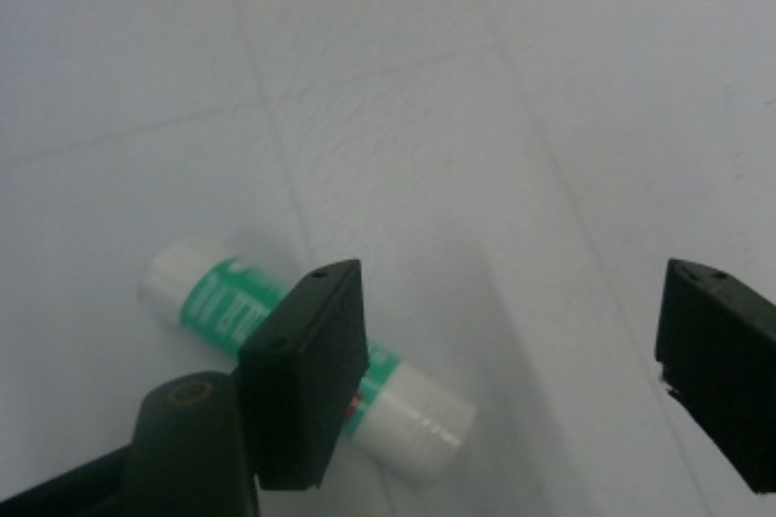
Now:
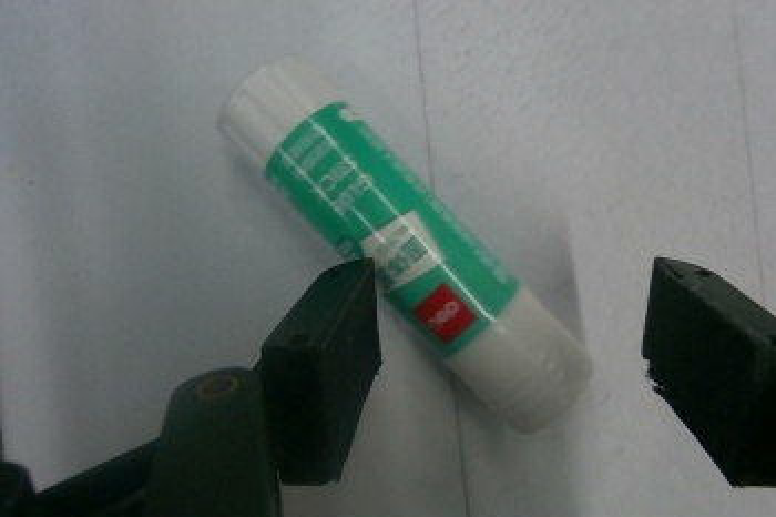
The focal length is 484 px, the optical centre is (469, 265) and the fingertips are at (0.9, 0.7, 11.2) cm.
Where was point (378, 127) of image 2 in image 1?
[267, 269]
